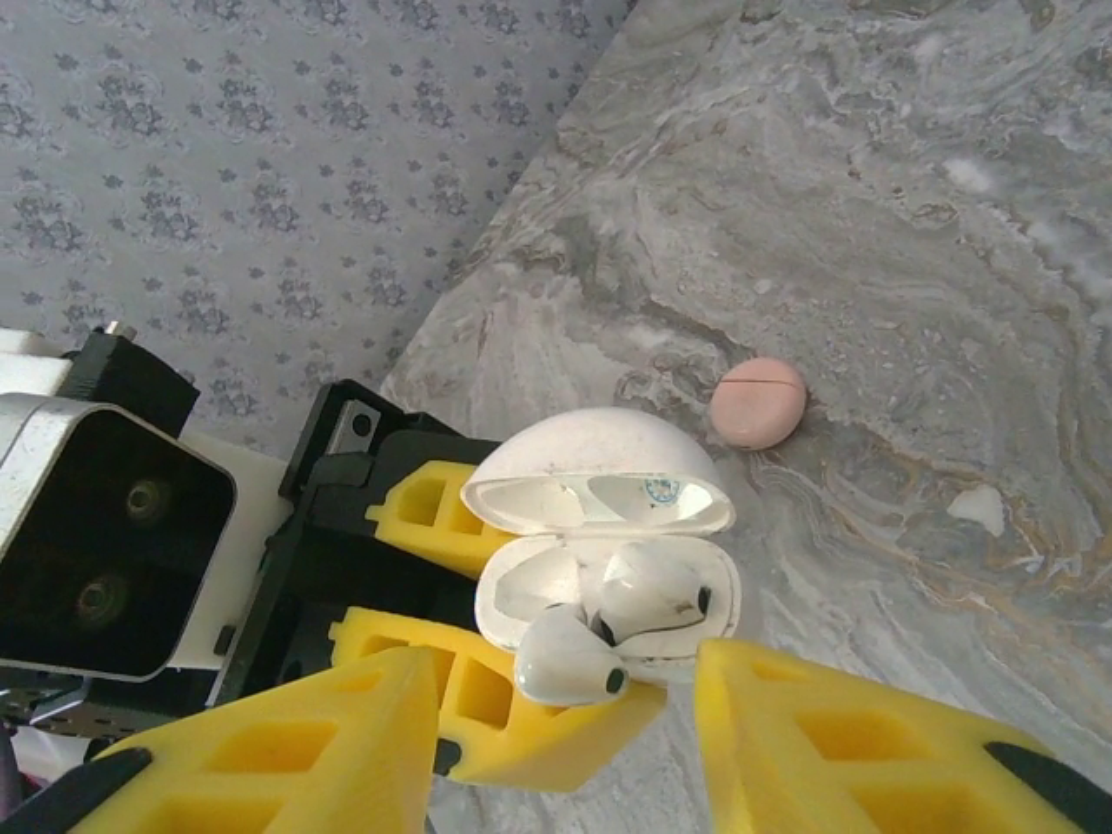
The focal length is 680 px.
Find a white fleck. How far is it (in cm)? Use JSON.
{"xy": [979, 504], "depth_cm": 27.0}
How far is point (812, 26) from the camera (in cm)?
48.0
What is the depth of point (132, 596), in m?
0.123
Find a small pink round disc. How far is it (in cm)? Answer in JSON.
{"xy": [758, 400], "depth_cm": 34.0}
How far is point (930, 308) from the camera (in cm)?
32.2
